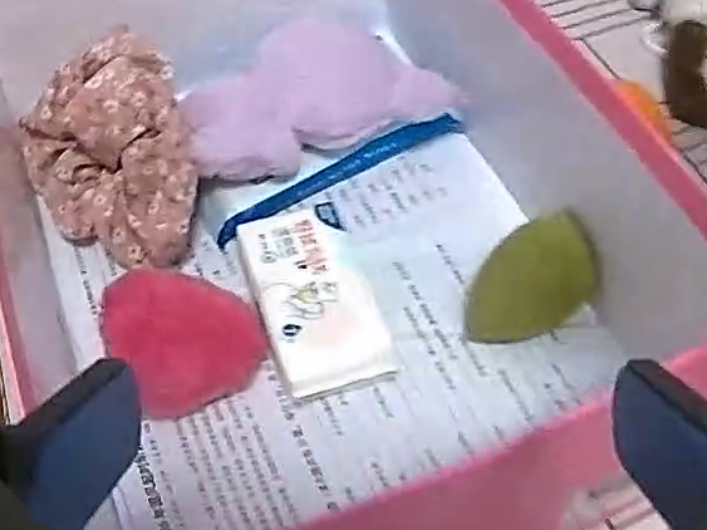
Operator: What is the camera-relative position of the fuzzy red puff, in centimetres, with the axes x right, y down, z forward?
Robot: (-6.7, 6.7, 33.0)
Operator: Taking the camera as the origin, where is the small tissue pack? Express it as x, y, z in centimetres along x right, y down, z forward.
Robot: (-2.0, 5.7, 35.0)
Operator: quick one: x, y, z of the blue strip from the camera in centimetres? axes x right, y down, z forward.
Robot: (-1.0, 0.7, 41.6)
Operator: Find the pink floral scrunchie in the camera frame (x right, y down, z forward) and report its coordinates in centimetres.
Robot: (-10.6, 0.3, 37.4)
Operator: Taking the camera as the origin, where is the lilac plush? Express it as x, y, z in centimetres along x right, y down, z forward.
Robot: (-2.2, -1.8, 39.3)
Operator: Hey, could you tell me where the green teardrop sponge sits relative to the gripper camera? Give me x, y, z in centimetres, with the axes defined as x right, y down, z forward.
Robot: (6.3, 5.0, 34.6)
